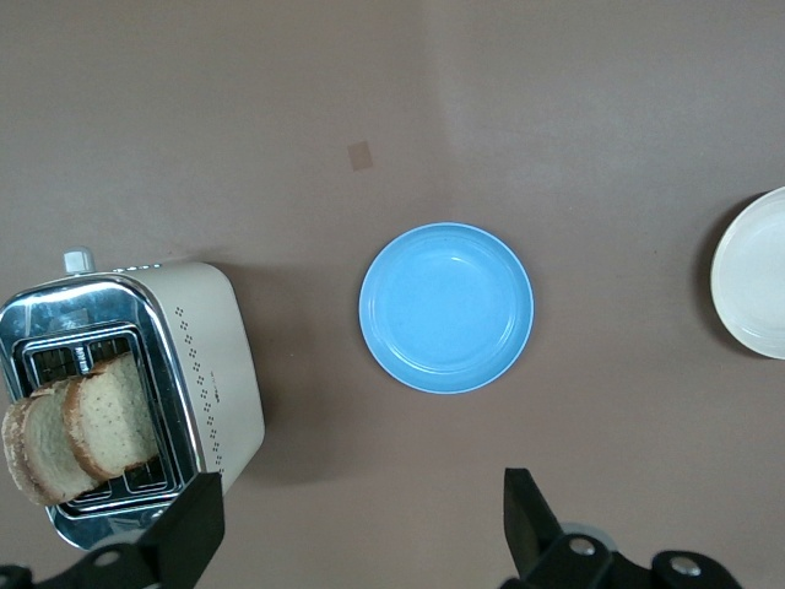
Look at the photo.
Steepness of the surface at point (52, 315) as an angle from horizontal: 2°
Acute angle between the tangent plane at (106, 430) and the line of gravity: 29°
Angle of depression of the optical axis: 82°
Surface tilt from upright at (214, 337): 0°
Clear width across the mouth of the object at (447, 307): 0.185 metres
